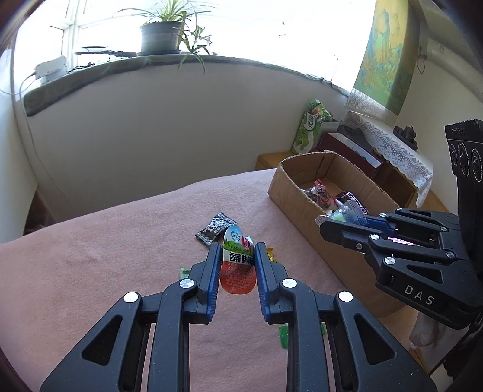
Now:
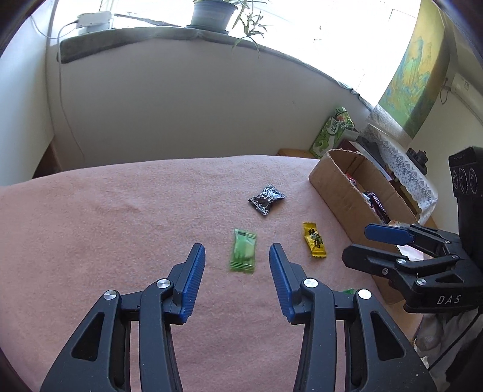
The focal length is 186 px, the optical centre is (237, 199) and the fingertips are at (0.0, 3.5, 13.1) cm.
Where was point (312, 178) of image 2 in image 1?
[271, 194]
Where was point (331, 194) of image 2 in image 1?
[291, 210]
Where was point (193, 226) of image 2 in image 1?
[142, 270]
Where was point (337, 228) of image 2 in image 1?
[303, 246]
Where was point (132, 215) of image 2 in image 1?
[92, 265]
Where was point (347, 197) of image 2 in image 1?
[306, 212]
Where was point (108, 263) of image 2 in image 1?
[80, 308]
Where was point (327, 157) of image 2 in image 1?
[280, 169]
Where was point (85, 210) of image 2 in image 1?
[59, 264]
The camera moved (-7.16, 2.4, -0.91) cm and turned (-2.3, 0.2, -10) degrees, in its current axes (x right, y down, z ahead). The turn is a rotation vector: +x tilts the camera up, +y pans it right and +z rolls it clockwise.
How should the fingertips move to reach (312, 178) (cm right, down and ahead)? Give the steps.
Match in image 1: (271, 194)
Lens distortion: too large to triangulate
Depth by eye ≈ 28.9 cm
Right of the camera ≈ 12.3 cm
Down from the camera ≈ -3.5 cm
Offset = (right, down, depth) - fingertips = (12.3, -3.5, 28.9) - (0.0, 3.5, 13.1) = (12.3, -7.0, 15.8) cm
Between the fingers? no
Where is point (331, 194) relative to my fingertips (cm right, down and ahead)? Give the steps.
Match in image 1: (291, 210)
Lens distortion: too large to triangulate
Depth by eye ≈ 25.4 cm
Right of the camera ≈ 14.1 cm
Down from the camera ≈ -0.8 cm
Offset = (right, down, depth) - fingertips = (14.1, -0.8, 25.4) - (0.0, 3.5, 13.1) = (14.1, -4.3, 12.3) cm
Between the fingers? no
